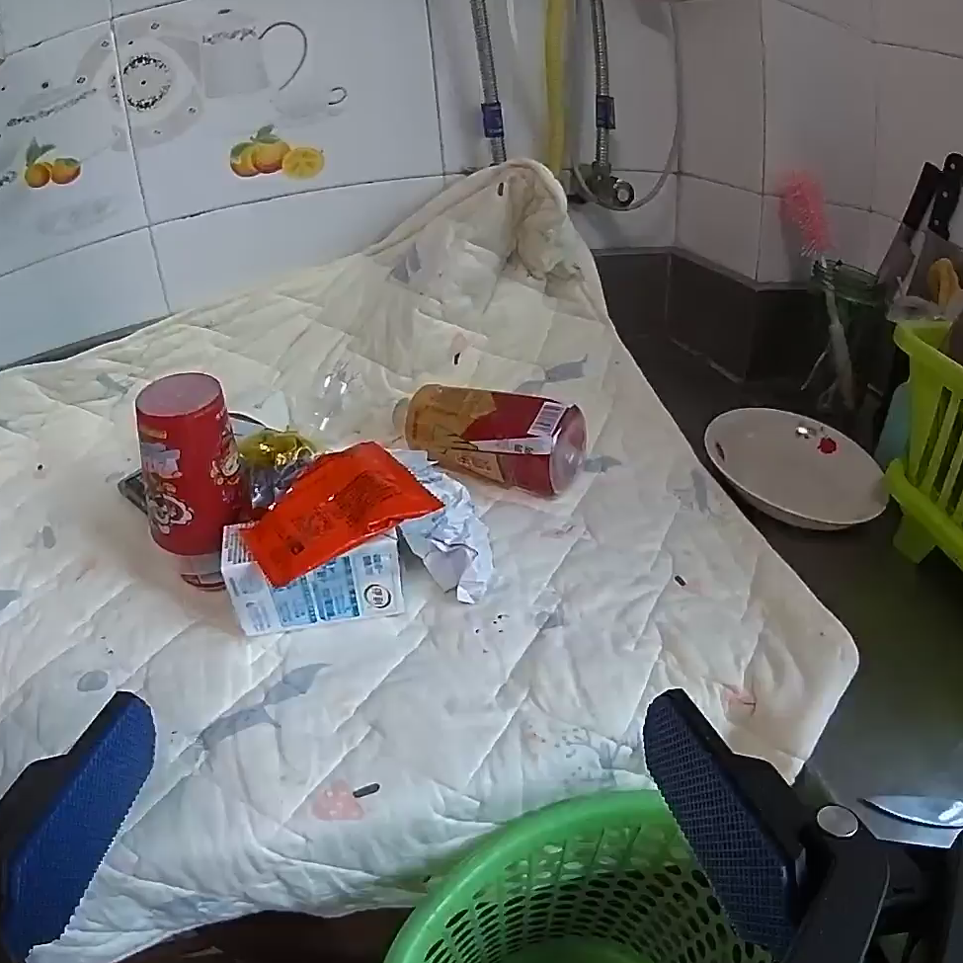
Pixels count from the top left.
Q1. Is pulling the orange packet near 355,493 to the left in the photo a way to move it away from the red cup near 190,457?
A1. no

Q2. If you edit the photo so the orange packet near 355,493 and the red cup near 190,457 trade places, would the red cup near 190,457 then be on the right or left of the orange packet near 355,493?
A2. right

